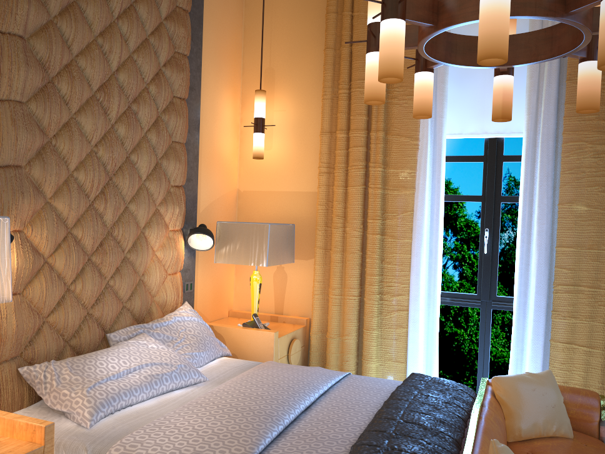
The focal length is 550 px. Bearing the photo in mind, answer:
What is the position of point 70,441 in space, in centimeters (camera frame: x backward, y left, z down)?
(-223, 94, 87)

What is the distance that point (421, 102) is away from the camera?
2.52 meters

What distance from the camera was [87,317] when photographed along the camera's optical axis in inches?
117

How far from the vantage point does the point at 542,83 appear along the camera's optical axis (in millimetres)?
3727

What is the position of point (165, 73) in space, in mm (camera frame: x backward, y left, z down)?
(-3547, 871, -978)

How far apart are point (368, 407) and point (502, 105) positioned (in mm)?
1545

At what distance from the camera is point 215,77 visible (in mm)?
4253

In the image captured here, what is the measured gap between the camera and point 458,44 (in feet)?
7.85

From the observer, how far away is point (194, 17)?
12.7 feet

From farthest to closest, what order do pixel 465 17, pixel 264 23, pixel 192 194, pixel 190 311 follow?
1. pixel 264 23
2. pixel 192 194
3. pixel 190 311
4. pixel 465 17

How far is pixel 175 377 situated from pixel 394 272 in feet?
6.00

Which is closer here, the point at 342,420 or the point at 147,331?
the point at 342,420

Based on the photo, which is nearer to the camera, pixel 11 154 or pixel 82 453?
pixel 82 453

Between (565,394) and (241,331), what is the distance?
2046 mm

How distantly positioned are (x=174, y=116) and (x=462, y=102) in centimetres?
214

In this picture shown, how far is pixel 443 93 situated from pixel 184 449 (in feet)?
9.71

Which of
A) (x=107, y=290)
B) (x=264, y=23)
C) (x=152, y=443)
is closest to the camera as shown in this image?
(x=152, y=443)

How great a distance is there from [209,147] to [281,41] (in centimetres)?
109

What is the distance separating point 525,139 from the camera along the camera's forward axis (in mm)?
3762

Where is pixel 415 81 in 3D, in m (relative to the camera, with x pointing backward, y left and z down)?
(-2.55, -0.51, -0.66)

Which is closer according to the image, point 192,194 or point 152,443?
point 152,443

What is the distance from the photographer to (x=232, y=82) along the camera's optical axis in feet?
14.8

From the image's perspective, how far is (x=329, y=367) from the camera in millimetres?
4114
